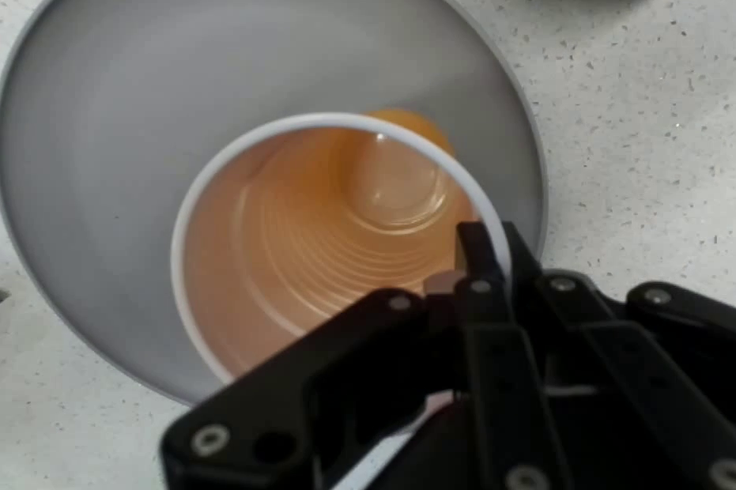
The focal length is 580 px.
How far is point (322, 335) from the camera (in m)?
0.109
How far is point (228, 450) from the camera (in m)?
0.082
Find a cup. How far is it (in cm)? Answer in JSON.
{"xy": [327, 202], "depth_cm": 23.7}
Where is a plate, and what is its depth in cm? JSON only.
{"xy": [229, 26], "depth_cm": 25.5}
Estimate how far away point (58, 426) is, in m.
0.370
